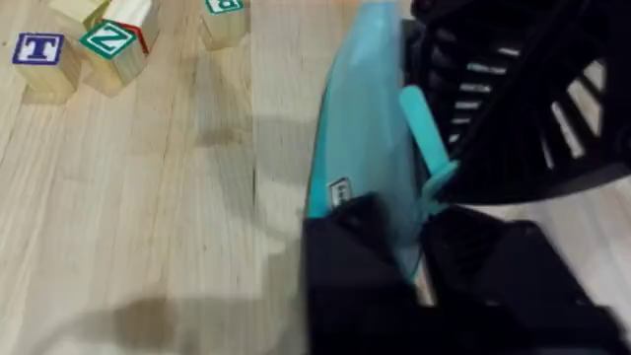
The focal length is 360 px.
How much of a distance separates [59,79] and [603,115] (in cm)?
31.7

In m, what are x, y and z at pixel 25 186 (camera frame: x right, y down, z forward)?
(-0.196, 0.004, 0.244)

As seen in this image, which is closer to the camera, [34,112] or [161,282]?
[161,282]

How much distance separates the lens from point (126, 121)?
0.275 metres

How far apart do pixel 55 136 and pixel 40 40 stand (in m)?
0.068

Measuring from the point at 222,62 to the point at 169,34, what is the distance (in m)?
0.054

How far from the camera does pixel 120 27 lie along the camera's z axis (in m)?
0.274

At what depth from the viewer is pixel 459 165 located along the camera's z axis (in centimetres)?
12.4

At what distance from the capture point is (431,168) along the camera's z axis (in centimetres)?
13.3

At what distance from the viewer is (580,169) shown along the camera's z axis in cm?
8.8

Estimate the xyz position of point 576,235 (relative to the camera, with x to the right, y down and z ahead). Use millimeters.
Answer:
(223, 46, 303)

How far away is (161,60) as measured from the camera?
30.3cm

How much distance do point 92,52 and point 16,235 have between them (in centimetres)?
13.5

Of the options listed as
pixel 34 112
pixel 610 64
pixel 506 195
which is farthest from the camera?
pixel 34 112

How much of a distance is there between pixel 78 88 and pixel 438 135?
279 millimetres

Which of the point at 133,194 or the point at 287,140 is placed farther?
the point at 287,140

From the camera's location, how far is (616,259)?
0.300m

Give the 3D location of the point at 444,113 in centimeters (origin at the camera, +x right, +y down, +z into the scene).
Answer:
(5.1, -2.6, 13.8)

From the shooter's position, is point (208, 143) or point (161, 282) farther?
point (208, 143)

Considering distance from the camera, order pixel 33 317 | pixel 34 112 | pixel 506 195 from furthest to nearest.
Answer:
pixel 34 112 → pixel 33 317 → pixel 506 195

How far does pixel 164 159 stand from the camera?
26.9cm

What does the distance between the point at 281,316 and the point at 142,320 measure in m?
0.087

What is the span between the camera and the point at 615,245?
0.306 meters
